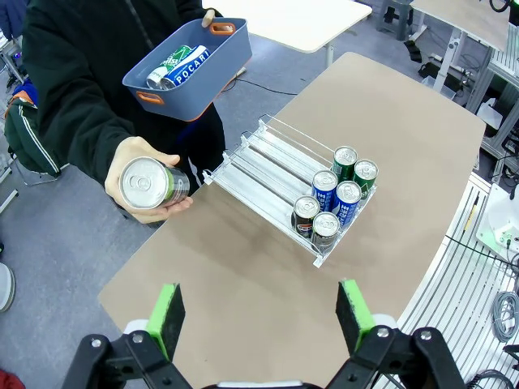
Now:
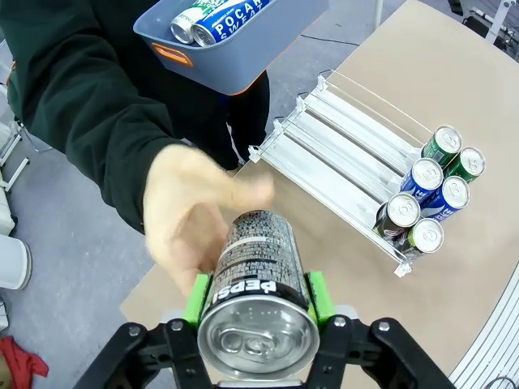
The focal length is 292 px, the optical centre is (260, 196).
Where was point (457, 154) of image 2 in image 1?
[352, 165]
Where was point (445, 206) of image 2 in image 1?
[340, 203]
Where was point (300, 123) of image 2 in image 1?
[243, 155]
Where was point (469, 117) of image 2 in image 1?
[384, 144]
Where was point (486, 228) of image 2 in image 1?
[399, 229]
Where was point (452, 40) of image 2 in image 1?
[379, 83]
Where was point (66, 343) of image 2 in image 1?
[44, 363]
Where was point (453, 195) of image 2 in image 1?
[346, 194]
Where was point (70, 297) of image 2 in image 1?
[50, 321]
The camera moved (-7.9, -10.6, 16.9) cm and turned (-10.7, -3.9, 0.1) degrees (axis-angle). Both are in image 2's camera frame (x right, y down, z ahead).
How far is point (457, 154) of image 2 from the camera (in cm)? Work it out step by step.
Match in image 1: (352, 165)
Lens distortion: too large to triangulate
Depth by eye ≈ 39.5 cm
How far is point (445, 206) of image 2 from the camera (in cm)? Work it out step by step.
Match in image 1: (340, 203)
Lens distortion: too large to triangulate
Depth by eye ≈ 37.7 cm
